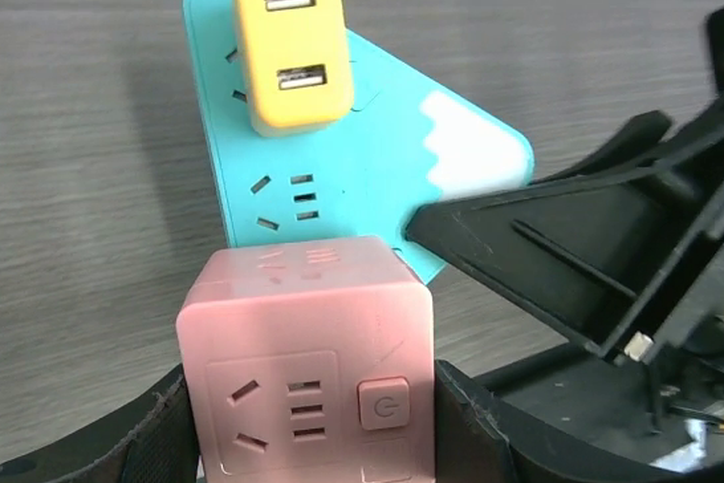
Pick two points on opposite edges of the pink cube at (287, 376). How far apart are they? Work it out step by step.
Physical size ≈ 5.6 cm
Opposite edges: (190, 388), (433, 359)
Size in pixels = √((433 - 190)² + (388 - 359)²) = 245 px
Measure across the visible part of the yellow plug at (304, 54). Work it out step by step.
Physical size ≈ 2.6 cm
Opposite edges: (243, 63), (348, 49)
Size in pixels = √((348 - 243)² + (63 - 49)²) = 106 px
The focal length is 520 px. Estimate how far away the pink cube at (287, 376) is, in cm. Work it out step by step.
Depth = focal length × physical size / size in pixels = 520 × 5.6 / 245 = 11.9 cm
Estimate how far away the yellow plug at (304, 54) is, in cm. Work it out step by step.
Depth = focal length × physical size / size in pixels = 520 × 2.6 / 106 = 12.8 cm
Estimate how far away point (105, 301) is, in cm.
24.0
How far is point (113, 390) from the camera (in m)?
0.243
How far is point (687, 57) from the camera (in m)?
0.428
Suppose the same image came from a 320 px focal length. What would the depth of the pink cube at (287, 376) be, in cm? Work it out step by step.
Depth = focal length × physical size / size in pixels = 320 × 5.6 / 245 = 7.3 cm
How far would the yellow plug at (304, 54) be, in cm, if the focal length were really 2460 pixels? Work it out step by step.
Depth = focal length × physical size / size in pixels = 2460 × 2.6 / 106 = 60.3 cm
